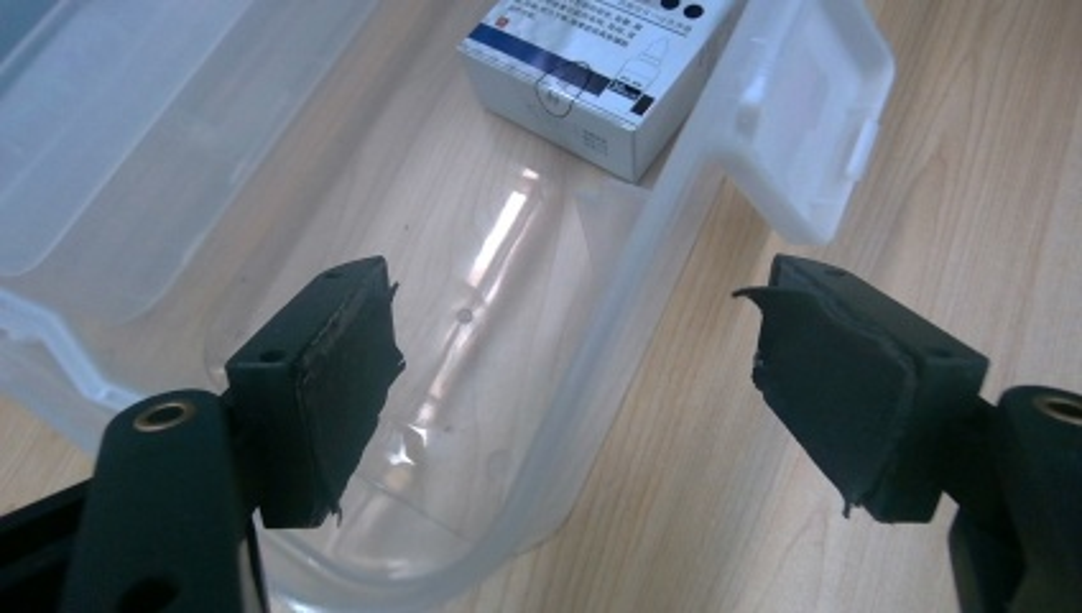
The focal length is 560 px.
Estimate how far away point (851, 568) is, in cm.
17.1
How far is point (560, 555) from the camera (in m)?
0.186
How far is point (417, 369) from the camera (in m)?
0.219
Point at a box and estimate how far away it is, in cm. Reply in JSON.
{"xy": [588, 70], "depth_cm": 20.8}
